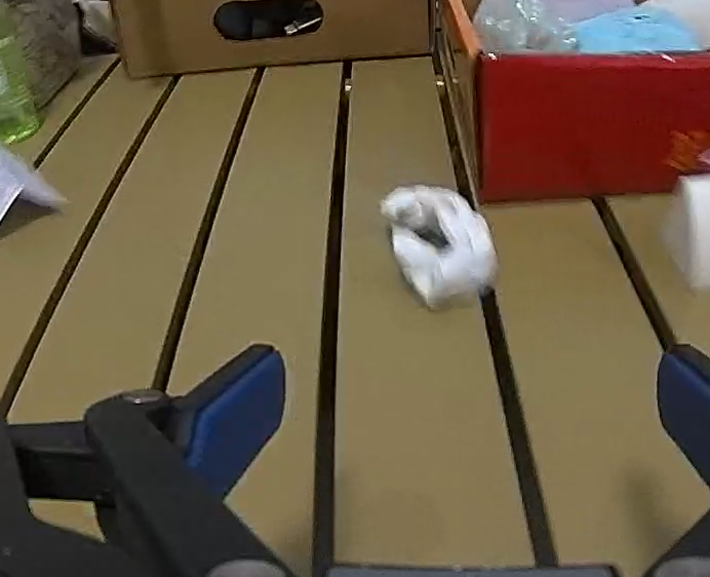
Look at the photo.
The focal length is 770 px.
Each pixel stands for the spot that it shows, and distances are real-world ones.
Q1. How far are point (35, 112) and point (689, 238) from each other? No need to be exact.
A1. about 38 cm

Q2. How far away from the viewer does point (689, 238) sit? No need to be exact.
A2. about 26 cm

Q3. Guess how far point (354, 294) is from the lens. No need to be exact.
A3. about 29 cm

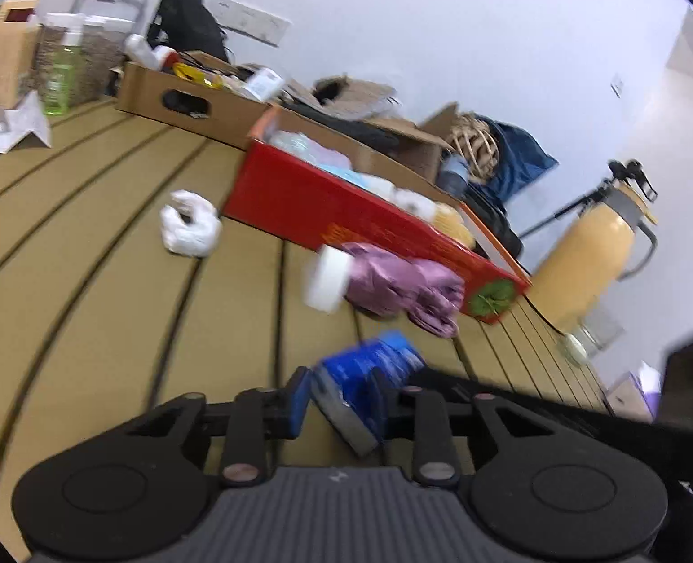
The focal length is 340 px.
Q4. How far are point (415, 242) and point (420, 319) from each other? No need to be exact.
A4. about 7 cm

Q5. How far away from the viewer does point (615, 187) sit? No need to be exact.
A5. about 46 cm

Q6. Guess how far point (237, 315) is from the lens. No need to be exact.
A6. about 19 cm

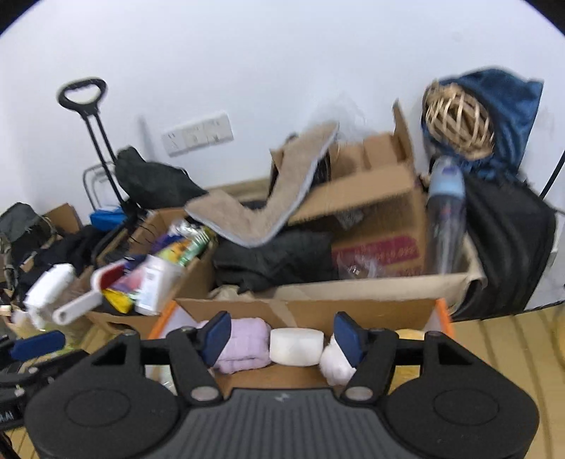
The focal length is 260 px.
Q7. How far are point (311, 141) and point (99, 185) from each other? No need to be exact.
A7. about 95 cm

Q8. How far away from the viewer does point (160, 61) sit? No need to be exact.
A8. about 59 cm

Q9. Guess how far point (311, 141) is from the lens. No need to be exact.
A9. about 48 cm

